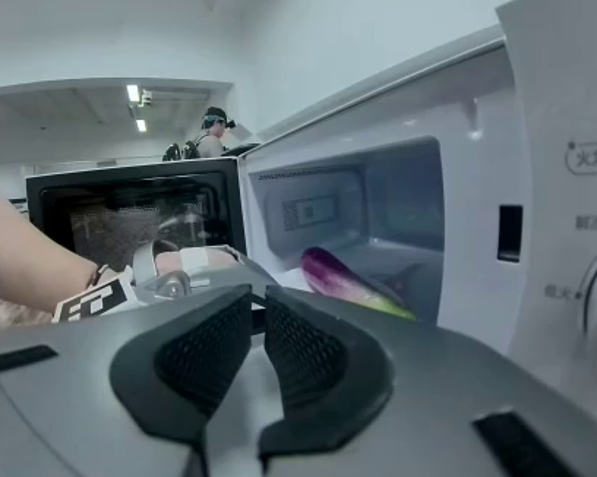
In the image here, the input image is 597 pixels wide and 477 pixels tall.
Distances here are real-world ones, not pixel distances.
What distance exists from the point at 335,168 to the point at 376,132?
31.5 centimetres

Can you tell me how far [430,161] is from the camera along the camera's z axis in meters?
0.317

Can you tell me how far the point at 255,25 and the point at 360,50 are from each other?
1660mm

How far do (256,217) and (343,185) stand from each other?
204mm

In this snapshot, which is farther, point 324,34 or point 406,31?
point 324,34

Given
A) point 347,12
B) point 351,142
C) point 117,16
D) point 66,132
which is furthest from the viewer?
point 66,132

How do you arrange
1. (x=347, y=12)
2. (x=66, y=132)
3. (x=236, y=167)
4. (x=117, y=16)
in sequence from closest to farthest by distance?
(x=236, y=167) < (x=347, y=12) < (x=117, y=16) < (x=66, y=132)

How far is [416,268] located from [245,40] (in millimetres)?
3021

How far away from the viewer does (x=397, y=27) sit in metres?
0.785

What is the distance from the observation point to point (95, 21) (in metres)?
0.969

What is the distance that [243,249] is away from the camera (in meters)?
0.366

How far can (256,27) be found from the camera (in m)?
1.684

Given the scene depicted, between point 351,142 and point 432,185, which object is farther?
point 432,185

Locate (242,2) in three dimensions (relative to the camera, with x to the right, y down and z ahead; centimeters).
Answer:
(-58.3, -278.6, 162.8)

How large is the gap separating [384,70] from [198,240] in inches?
50.17

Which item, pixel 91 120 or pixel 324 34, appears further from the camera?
pixel 91 120

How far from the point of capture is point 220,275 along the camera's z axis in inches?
6.92

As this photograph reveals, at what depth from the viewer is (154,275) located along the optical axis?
0.152 meters

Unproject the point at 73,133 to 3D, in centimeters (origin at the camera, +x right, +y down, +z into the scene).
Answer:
(-421.3, -171.1, 255.8)

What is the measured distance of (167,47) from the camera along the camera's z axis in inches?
60.84

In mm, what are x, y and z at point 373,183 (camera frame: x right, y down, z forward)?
(158, -107, 444)

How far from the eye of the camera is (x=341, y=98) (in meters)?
1.340

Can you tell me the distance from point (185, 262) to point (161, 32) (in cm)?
290.7
